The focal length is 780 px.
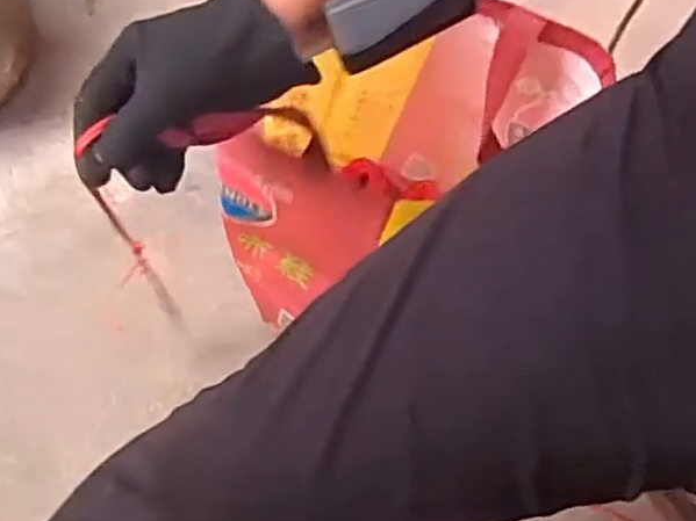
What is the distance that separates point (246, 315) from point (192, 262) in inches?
3.07

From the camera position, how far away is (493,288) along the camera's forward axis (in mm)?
350

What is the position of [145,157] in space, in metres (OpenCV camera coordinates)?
(-0.116, -0.060, 0.440)

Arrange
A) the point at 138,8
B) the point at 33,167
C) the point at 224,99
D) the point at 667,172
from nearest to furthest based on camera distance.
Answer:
the point at 667,172 → the point at 224,99 → the point at 33,167 → the point at 138,8

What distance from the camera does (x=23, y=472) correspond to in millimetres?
717

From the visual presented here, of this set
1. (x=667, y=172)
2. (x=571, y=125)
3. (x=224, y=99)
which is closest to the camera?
(x=667, y=172)

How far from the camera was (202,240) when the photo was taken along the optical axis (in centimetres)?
78.8

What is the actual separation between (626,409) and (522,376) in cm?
4.6

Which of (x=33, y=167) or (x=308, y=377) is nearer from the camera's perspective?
(x=308, y=377)

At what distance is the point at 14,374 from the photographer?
75.6cm

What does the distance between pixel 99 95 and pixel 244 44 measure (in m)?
0.087

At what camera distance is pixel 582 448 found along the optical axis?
1.183 ft

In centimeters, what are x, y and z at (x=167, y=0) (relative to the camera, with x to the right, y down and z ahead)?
(-23.4, -33.7, 100.5)

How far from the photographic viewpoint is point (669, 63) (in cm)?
37.2

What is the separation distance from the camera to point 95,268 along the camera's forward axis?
813 millimetres

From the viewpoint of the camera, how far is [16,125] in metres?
0.898

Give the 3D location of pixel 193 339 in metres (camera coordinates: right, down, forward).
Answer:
(-0.159, 0.081, 0.788)

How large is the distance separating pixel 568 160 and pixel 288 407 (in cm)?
16.6

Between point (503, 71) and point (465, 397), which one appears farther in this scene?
point (503, 71)

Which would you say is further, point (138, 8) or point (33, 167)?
point (138, 8)

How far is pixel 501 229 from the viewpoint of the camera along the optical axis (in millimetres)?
365

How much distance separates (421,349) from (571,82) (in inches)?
14.62

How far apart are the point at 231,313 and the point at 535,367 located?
49.6cm
